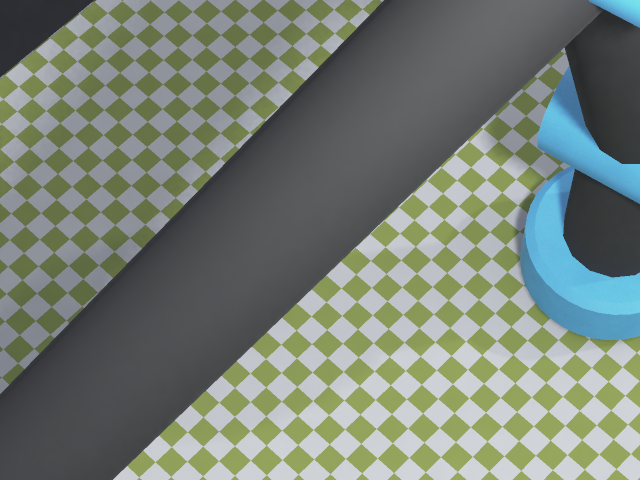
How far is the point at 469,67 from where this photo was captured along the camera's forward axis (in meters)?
0.60

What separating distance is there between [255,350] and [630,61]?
0.33m

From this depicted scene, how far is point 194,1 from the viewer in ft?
3.43

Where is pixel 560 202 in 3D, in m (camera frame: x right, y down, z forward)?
(0.111, -0.017, 0.952)

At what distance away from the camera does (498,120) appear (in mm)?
1014

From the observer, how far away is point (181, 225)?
0.65m

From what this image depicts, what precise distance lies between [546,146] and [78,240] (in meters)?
0.25

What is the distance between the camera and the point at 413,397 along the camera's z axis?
37.20 inches

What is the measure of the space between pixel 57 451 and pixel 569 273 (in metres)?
0.33

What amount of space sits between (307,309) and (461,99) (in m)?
0.37

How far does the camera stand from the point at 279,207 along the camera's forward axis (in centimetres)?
62.6

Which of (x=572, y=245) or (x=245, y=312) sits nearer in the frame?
(x=245, y=312)

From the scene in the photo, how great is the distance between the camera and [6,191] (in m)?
0.99

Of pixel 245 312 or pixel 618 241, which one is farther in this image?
pixel 618 241

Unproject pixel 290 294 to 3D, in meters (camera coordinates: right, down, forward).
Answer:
(-0.009, 0.017, 0.646)

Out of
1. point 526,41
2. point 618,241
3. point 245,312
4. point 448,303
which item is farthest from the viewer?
point 448,303

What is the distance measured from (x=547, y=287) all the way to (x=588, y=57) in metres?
0.26

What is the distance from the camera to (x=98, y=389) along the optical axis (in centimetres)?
66.5

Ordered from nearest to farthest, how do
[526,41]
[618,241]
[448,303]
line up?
1. [526,41]
2. [618,241]
3. [448,303]

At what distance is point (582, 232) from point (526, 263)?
46mm

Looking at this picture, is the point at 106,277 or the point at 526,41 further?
the point at 106,277

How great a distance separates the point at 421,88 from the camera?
0.60 metres

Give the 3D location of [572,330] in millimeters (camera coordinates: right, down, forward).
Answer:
(117, 42, 955)
